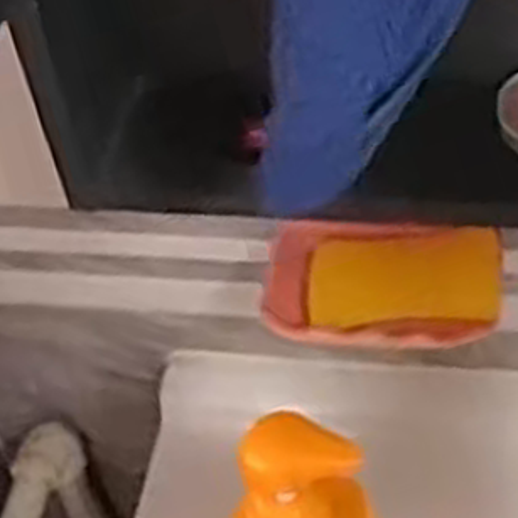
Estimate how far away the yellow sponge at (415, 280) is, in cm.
69.7
